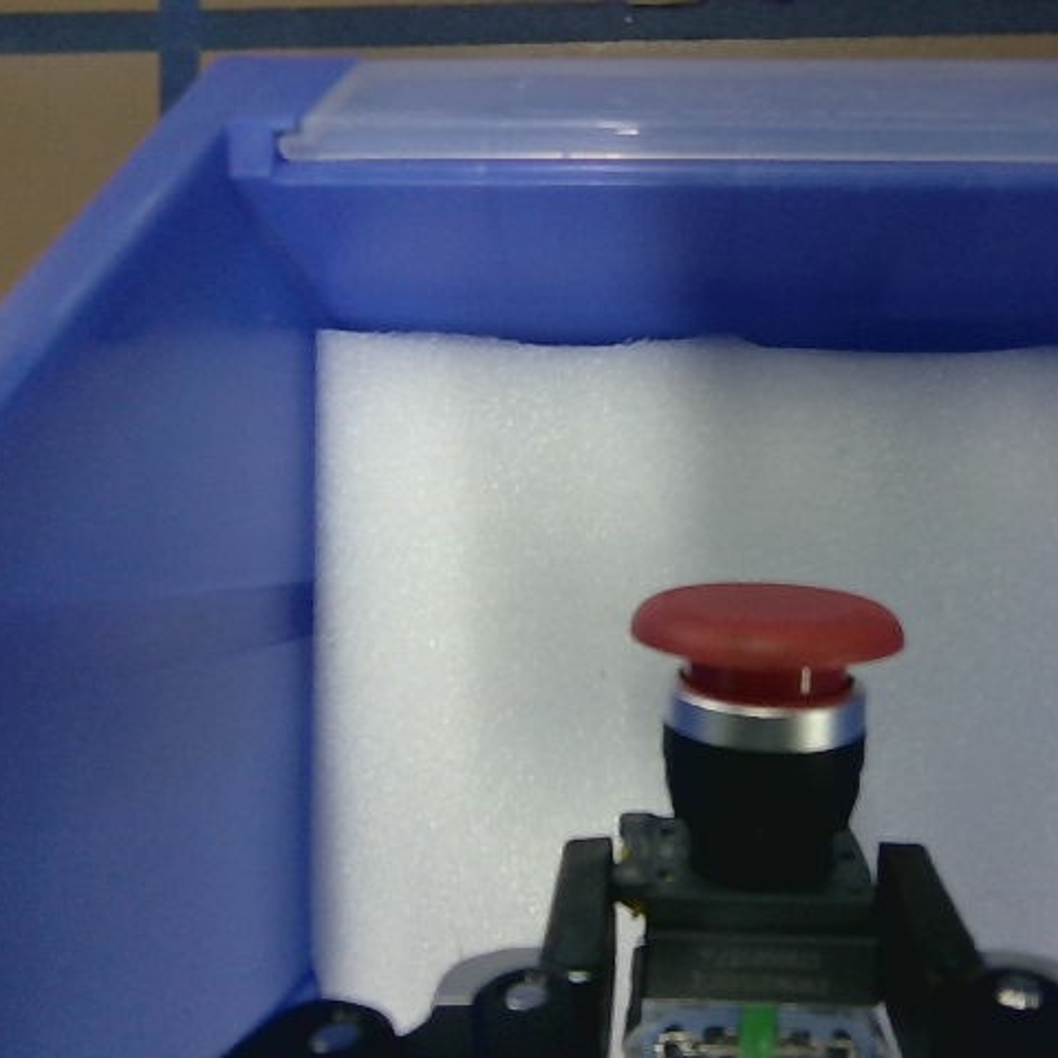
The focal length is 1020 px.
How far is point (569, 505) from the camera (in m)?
0.214
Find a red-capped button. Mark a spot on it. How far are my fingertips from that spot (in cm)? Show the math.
Where the fingertips would meet: pixel (759, 899), depth ~ 16.0 cm
Red-capped button: pixel (770, 644), depth ~ 13.7 cm
Forward = object depth - fingertip depth = 13.7 - 16.0 = -2.3 cm
Right of the fingertips ~ 0.0 cm
Down from the fingertips ~ -4.3 cm
Distance = sqrt(forward**2 + right**2 + down**2) = sqrt((-2.3)**2 + 0.0**2 + (-4.3)**2) = 4.9 cm
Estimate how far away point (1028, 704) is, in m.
0.212
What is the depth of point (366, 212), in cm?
18.3
